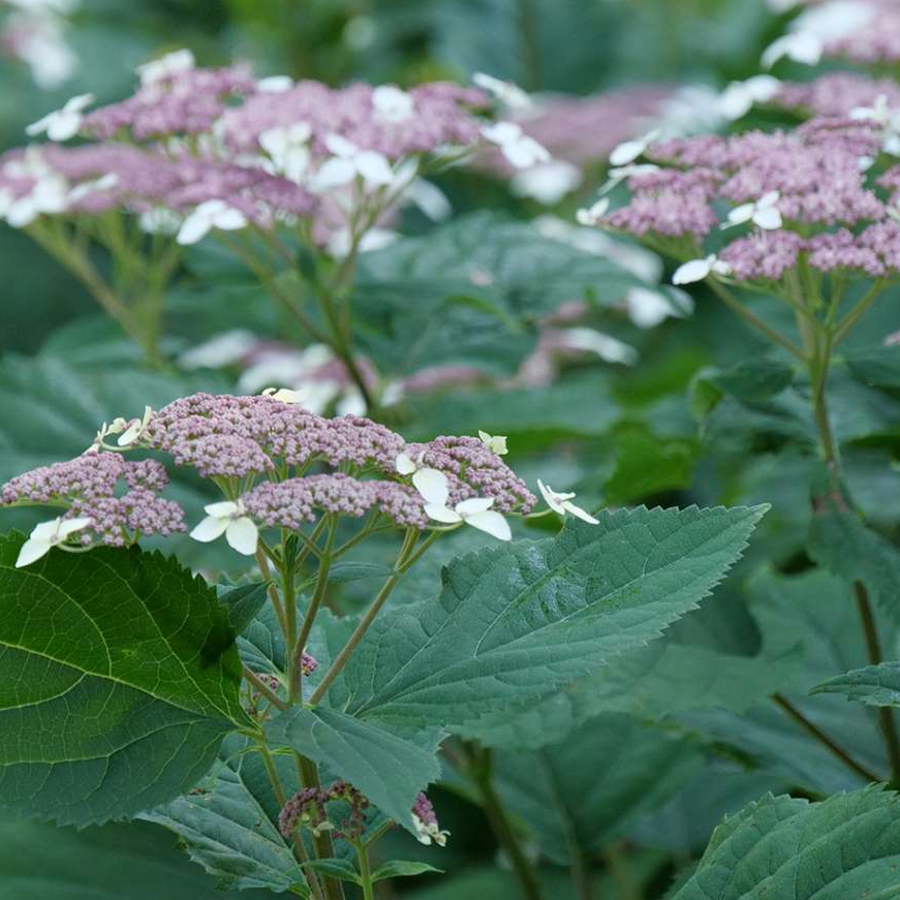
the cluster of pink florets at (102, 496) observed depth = 54.5 cm
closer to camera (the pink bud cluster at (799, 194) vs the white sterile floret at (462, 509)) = The white sterile floret
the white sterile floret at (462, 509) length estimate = 2.5 cm
